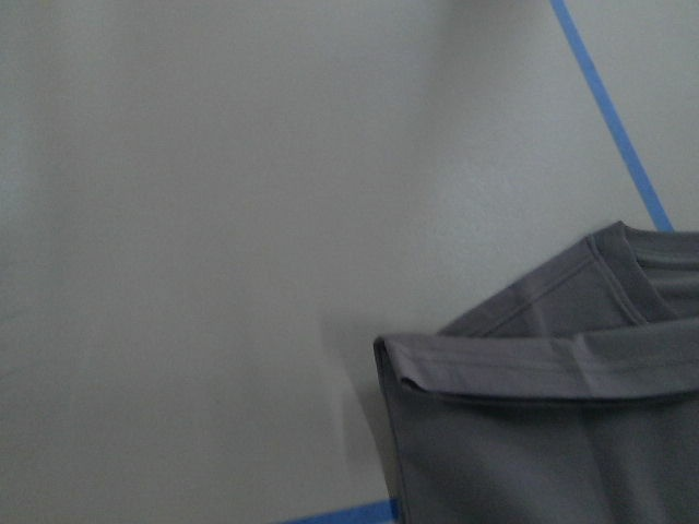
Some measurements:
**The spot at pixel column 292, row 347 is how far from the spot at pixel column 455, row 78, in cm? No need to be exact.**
20cm

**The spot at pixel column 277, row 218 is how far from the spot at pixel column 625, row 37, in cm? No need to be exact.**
27cm

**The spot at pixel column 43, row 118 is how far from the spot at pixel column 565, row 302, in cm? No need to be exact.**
33cm

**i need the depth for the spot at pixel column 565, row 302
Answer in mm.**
272mm

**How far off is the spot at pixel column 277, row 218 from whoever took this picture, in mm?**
289mm

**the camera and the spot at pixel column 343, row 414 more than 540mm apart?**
no

